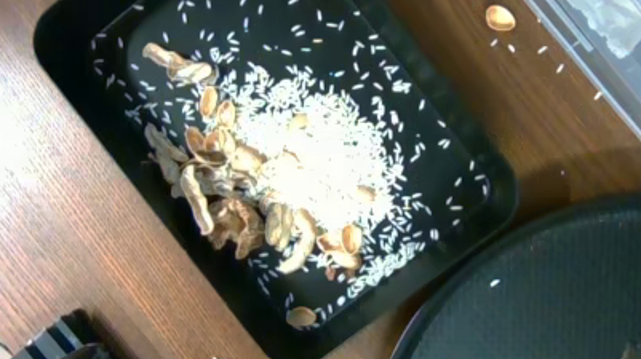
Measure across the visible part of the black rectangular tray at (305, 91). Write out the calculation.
Physical span ≈ 20.1 cm
Edge pixels: (153, 210), (396, 22)
Span in pixels = sqrt((396 - 153)^2 + (210 - 22)^2) = 307 px
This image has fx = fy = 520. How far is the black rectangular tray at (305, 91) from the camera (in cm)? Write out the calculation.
Distance from the camera = focal length * physical span / span in pixels = 520 * 20.1 / 307 = 34.0 cm
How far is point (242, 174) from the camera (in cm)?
35.0
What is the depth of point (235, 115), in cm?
35.1
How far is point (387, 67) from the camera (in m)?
0.346
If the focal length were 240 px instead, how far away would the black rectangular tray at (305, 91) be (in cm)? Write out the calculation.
Distance from the camera = focal length * physical span / span in pixels = 240 * 20.1 / 307 = 15.7 cm
